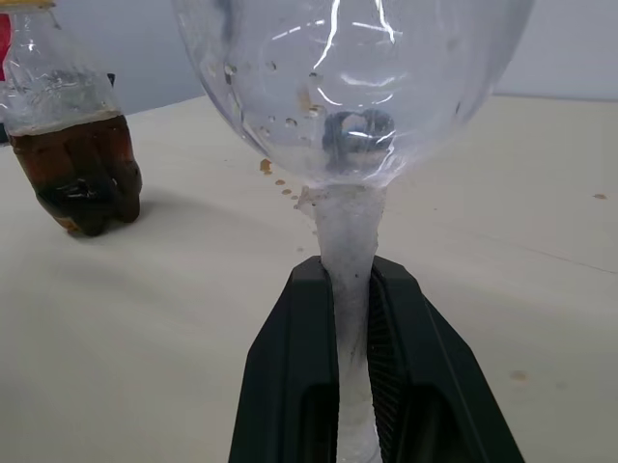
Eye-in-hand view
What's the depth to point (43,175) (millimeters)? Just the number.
227
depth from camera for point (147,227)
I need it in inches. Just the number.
10.3
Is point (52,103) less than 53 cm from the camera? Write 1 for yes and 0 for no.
1
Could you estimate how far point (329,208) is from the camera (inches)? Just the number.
3.2
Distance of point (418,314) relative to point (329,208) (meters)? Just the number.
0.028
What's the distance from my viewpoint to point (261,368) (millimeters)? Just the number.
62
